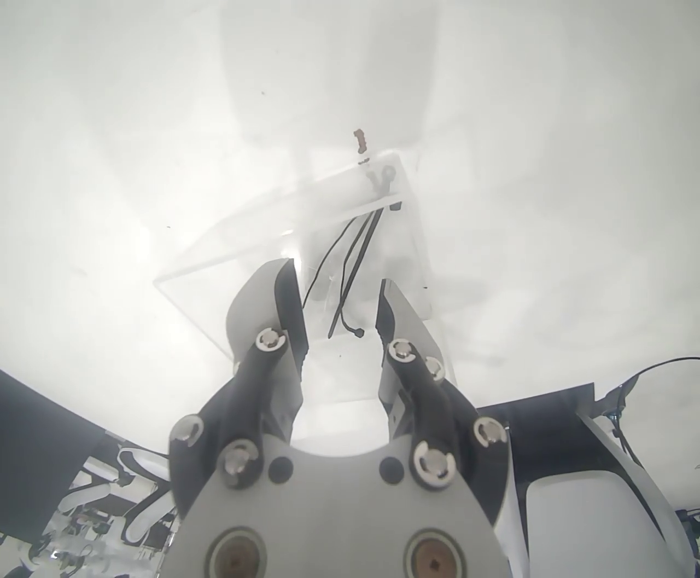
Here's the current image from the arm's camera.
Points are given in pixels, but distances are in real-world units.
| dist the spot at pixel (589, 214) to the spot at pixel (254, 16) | 14.3cm |
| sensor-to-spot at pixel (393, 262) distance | 12.7cm |
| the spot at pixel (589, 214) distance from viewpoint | 10.1cm |
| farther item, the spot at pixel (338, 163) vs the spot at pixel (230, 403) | The spot at pixel (338, 163) |
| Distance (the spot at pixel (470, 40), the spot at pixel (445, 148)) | 3.1cm |
